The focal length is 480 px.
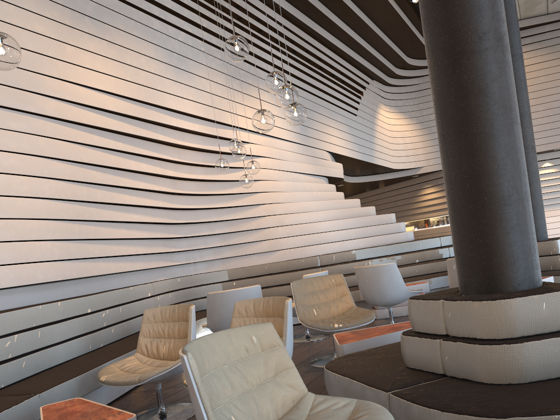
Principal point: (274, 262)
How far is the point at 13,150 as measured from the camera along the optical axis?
12.8 ft

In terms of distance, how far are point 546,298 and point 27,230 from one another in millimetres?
3723

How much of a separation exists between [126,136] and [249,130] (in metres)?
2.39

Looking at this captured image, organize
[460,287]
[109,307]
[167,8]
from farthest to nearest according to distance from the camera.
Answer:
[167,8], [109,307], [460,287]

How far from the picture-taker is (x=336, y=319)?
4479 millimetres

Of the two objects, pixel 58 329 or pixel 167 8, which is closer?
pixel 58 329

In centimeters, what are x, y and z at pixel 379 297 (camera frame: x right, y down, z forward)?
(116, 39, 530)

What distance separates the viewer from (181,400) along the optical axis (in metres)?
3.83

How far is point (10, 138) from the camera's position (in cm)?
388

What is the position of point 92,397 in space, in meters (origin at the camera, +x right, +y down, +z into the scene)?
(-1.43, 1.07, 3.79)

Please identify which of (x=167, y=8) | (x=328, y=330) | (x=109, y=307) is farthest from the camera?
(x=167, y=8)

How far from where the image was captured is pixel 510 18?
5.97 meters

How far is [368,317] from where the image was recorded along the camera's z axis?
4172 millimetres

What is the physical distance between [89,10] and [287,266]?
417 cm

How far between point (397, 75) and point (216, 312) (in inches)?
437

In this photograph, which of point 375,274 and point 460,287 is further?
point 375,274

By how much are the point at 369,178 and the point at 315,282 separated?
32.9 ft

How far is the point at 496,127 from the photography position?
2.20m

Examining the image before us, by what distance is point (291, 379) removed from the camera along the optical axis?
6.65ft

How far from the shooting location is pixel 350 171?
12.8 metres

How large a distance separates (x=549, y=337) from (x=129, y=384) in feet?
7.88

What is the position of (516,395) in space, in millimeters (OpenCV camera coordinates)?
(951, 525, 1895)
